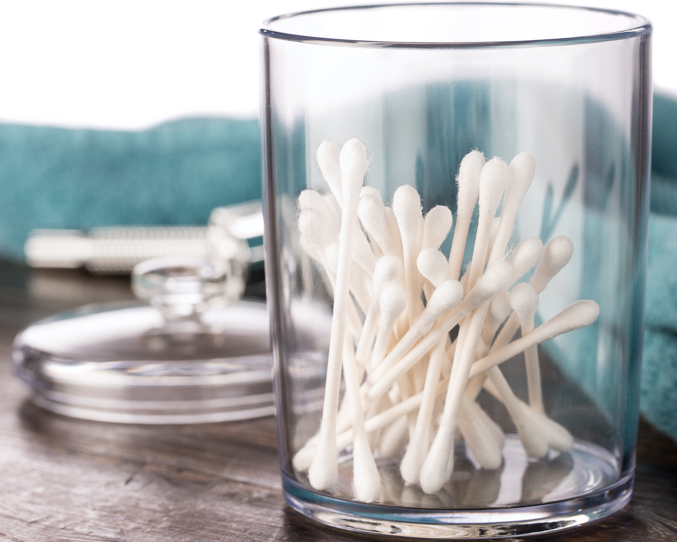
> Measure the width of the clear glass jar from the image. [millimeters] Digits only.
80
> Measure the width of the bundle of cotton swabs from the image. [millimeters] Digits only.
72
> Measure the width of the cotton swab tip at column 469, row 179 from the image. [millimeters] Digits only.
5
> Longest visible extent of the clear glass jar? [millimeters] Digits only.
114
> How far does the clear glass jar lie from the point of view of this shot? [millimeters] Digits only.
269
